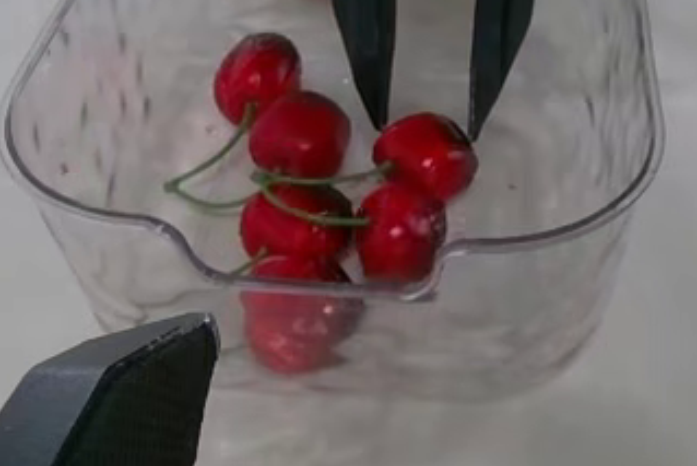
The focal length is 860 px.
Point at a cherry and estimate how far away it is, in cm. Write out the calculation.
Location: (427, 152)
Endpoints: (385, 131), (475, 174)
Span in pixels = sqrt((475 - 385)^2 + (174 - 131)^2) = 100 px
Real span ≈ 3.1 cm
Depth = focal length * real span / span in pixels = 860 * 3.1 / 100 = 26.7 cm
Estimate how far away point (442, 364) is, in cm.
23.7
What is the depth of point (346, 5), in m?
0.245
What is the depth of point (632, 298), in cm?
25.4
